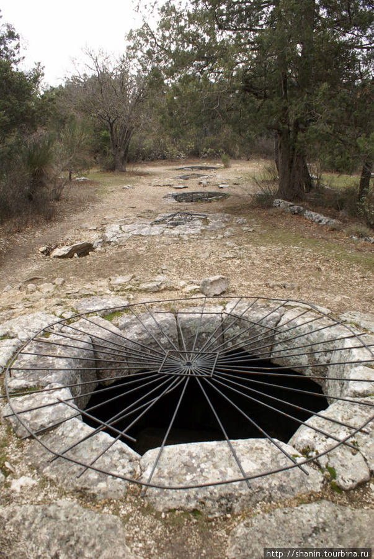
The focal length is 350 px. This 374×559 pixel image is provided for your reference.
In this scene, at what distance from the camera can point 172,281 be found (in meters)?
4.30

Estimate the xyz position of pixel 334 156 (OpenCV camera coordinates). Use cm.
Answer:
(283, -235, 662)

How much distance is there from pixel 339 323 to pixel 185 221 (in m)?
5.31

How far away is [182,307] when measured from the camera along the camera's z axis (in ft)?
11.1

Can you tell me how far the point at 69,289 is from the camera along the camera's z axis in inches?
163

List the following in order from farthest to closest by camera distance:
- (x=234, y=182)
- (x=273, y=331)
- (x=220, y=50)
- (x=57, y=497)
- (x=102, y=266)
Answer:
(x=234, y=182) > (x=220, y=50) > (x=102, y=266) > (x=273, y=331) > (x=57, y=497)

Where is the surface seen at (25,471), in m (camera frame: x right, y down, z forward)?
(-0.77, 0.92, 1.66)

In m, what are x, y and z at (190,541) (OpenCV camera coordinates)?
(0.01, 1.04, 1.38)

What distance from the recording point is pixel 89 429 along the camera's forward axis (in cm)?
188

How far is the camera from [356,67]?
22.0 feet

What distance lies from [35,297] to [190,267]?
2.10 meters

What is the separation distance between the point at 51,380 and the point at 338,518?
1.77 m

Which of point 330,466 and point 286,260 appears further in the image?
point 286,260

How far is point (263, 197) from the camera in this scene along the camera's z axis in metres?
8.96

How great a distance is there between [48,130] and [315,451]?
1168cm

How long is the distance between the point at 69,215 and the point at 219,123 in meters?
4.28

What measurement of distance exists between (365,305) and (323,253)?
1.98 metres

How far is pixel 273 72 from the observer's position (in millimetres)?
7016

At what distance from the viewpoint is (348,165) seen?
6590 millimetres

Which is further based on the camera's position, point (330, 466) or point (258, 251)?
point (258, 251)

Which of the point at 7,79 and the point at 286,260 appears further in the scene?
the point at 7,79

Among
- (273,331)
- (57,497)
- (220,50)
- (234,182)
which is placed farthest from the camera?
(234,182)

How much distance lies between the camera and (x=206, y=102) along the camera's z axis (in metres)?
7.45
